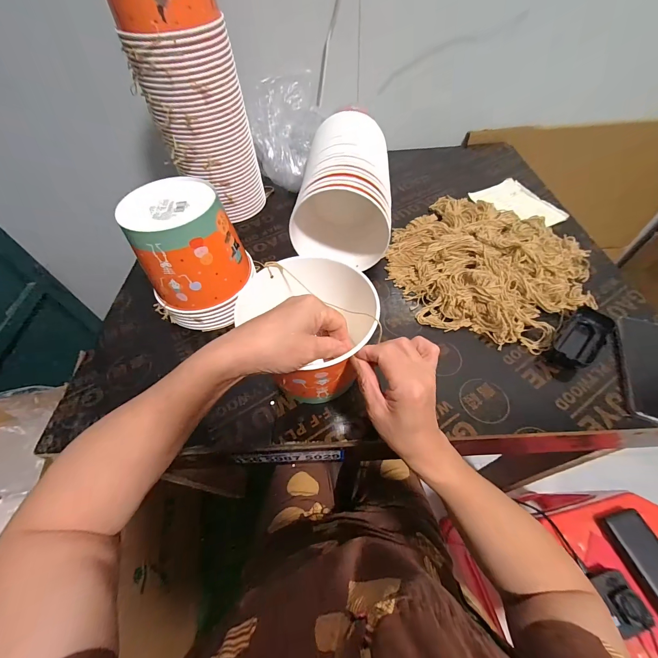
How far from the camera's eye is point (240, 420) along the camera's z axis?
40.1 centimetres

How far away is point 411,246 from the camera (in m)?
0.558

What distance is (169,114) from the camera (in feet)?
1.633

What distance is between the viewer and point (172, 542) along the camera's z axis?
2.379ft

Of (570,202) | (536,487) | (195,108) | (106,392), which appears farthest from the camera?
(536,487)

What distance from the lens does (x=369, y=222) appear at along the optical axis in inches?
23.51

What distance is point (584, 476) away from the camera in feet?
3.733

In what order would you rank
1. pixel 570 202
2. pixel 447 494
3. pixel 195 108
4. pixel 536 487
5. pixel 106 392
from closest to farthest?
pixel 447 494 → pixel 106 392 → pixel 195 108 → pixel 570 202 → pixel 536 487

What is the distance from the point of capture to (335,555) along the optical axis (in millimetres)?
350

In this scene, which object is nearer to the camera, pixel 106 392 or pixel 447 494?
pixel 447 494

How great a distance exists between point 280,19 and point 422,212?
50.0cm

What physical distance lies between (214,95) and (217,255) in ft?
1.032

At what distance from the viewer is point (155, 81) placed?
46.7 cm

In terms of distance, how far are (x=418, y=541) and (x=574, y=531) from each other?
369mm

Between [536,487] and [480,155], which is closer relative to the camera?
[480,155]

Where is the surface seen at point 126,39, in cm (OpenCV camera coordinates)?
(-29.7, -42.4, 43.3)

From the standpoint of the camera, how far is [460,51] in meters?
0.810

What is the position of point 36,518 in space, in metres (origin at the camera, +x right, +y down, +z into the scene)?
(-0.213, 0.138, 0.215)

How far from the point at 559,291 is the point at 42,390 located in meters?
0.945

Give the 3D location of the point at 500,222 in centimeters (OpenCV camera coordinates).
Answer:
(33.1, -20.6, 57.1)

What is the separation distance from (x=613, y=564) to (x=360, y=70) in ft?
3.848

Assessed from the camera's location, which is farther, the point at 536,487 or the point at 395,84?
the point at 536,487

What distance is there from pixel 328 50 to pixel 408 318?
65.1 centimetres
